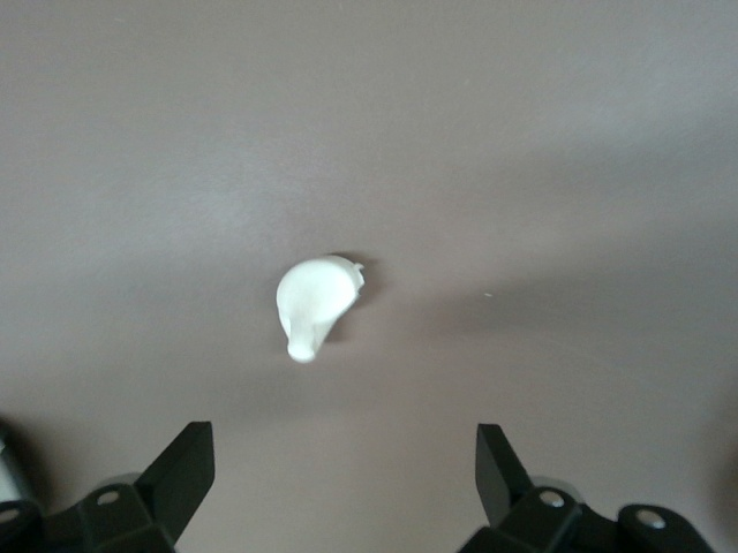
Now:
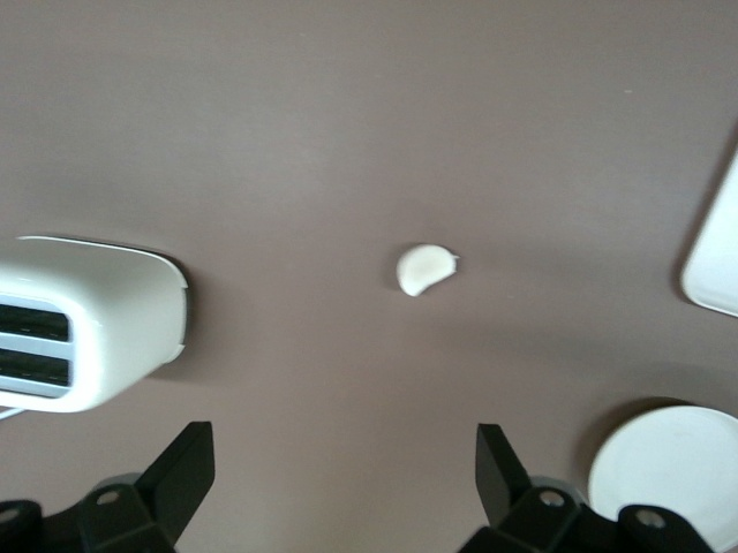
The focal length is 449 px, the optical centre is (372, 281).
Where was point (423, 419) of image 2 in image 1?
[427, 537]
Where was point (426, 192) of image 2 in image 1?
[270, 177]
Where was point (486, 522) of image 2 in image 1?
on the gripper
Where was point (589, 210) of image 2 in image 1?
[568, 85]
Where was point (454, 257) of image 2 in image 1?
[357, 268]
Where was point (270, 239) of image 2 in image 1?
[84, 340]
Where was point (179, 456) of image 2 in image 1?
on the gripper
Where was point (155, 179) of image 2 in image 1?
out of view
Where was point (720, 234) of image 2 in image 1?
out of view
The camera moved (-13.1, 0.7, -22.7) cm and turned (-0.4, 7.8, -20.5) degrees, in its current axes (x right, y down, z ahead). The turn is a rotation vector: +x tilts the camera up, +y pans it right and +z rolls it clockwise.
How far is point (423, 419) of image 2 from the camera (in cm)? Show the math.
Match in image 1: (427, 537)
Lens distortion: small
Corrected for the turn = (427, 537) rotated by (0.4, -7.8, 20.5) degrees = (274, 527)
Parallax in x = 274 - 423 = -149 px
Pixels from centre = 274 - 372 = -98 px
Depth = (focal length * move right - pixels from centre * move ahead) / parallax = (449 * (-13.1) - (-98) * (-22.7)) / (-149) = (-5881.9 - 2224.6) / (-149) = -8106.5 / (-149) = 54.4 cm
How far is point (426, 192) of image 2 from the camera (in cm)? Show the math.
Match in image 1: (270, 177)
Lens distortion: small
Corrected for the turn = (270, 177) rotated by (0.4, -7.8, 20.5) degrees = (250, 129)
Parallax in x = 250 - 426 = -176 px
Pixels from centre = 250 - 372 = -122 px
Depth = (focal length * move right - pixels from centre * move ahead) / parallax = (449 * (-13.1) - (-122) * (-22.7)) / (-176) = (-5881.9 - 2769.4) / (-176) = -8651.3 / (-176) = 49.2 cm
